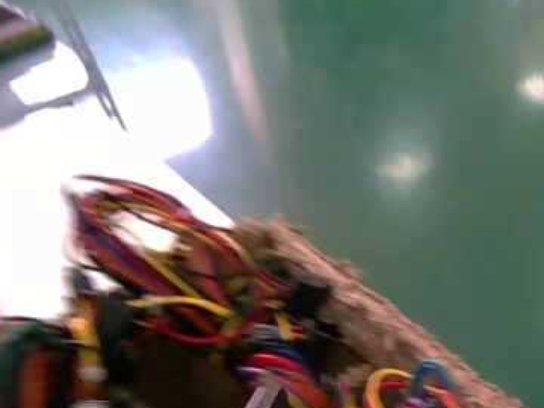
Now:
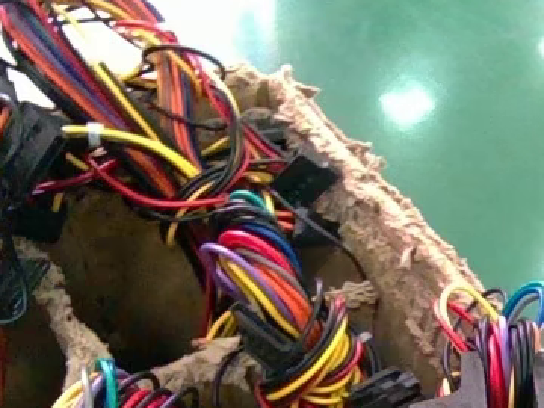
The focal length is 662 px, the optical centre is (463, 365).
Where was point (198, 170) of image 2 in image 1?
[229, 310]
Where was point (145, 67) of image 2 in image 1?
[180, 244]
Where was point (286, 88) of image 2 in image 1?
[281, 231]
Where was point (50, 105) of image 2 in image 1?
[118, 286]
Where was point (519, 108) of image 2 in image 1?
[506, 152]
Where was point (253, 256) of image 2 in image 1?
[274, 370]
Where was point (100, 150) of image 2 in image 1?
[158, 312]
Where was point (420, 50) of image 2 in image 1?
[403, 122]
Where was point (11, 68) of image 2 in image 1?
[90, 269]
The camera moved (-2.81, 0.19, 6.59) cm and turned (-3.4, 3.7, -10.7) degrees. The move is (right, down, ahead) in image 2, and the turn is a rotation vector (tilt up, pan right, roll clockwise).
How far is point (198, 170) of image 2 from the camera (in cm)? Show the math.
Match in image 1: (229, 310)
Lens distortion: small
With the camera's turn undone = (229, 310) rotated by (3.4, -3.7, 10.7) degrees = (196, 220)
Disparity in y = 220 − 170 = 50 px
Pixels from centre = 220 − 365 = -145 px
Depth = (focal length × move down − pixels from centre × move ahead) ÷ disparity = (662 × 0.19 − (-145) × 6.59) ÷ 50 = (125.78 − (-955.55)) ÷ 50 = 1081.33 ÷ 50 = 21.6 cm
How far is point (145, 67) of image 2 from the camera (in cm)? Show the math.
Match in image 1: (180, 244)
Lens distortion: small
With the camera's turn undone = (180, 244) rotated by (3.4, -3.7, 10.7) degrees = (156, 142)
Disparity in y = 142 − 67 = 75 px
Pixels from centre = 142 − 365 = -223 px
Depth = (focal length × move down − pixels from centre × move ahead) ÷ disparity = (662 × 0.19 − (-223) × 6.59) ÷ 75 = (125.78 − (-1469.57)) ÷ 75 = 1595.35 ÷ 75 = 21.3 cm
